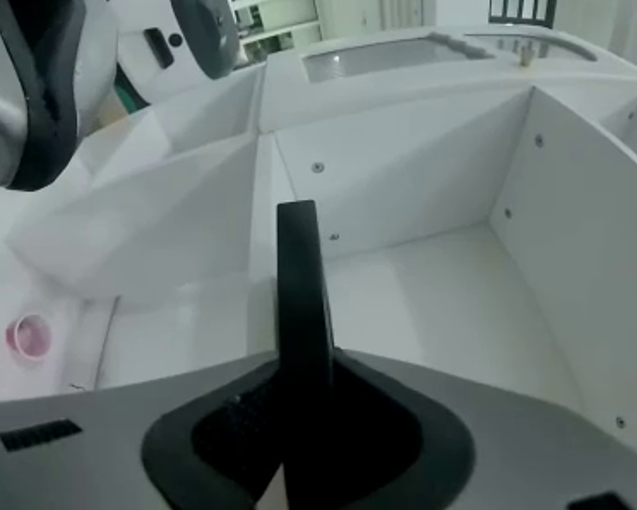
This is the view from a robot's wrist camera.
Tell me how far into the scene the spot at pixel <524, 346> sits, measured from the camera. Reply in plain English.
0.306 m or so.
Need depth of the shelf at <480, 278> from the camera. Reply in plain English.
About 0.374 m.
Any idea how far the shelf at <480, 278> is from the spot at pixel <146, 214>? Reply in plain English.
My estimate is 0.496 m.
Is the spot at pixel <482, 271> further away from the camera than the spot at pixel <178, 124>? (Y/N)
N
